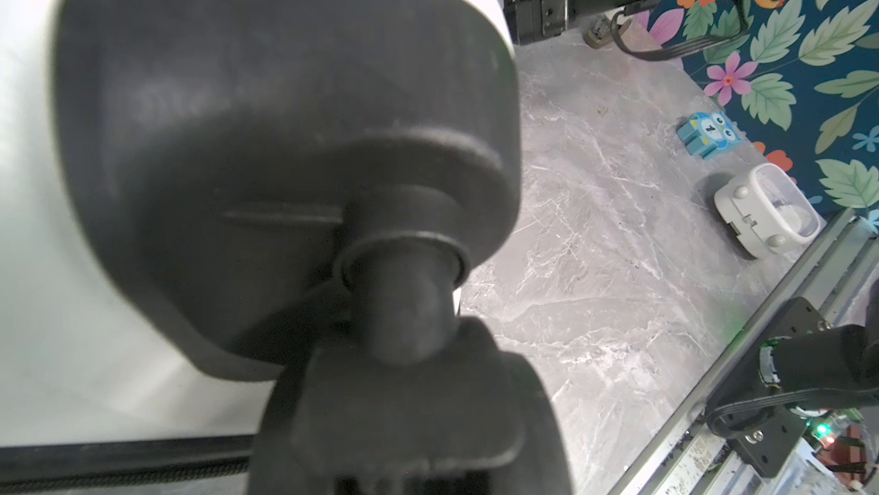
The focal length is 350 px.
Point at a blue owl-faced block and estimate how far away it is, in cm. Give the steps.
Position in the image: (709, 132)
Endpoints: (694, 113), (720, 153)
Apparent size = √((720 − 694)² + (153 − 113)²) = 48 px
Real size ≈ 5.6 cm
Distance from the camera = focal length × real size / apparent size = 350 × 5.6 / 48 = 40.8 cm
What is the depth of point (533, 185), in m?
0.366
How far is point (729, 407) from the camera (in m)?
0.303
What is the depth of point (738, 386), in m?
0.320
